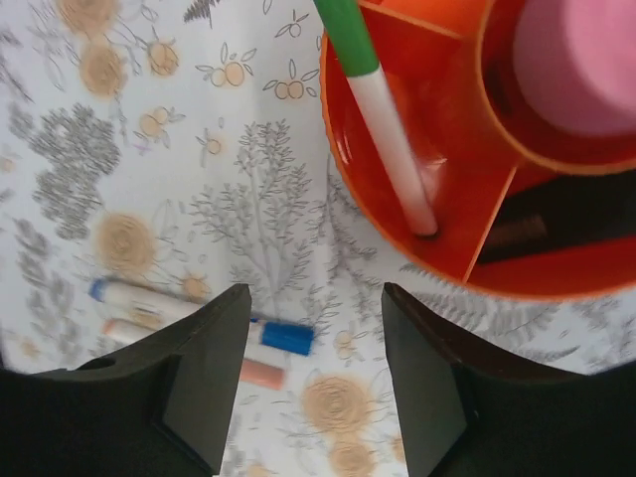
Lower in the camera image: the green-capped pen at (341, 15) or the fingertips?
the fingertips
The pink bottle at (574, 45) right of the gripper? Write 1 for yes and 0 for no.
1
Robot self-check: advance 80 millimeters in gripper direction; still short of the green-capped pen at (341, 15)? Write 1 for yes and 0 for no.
0
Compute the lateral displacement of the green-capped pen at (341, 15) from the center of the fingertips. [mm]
right: 8 millimeters
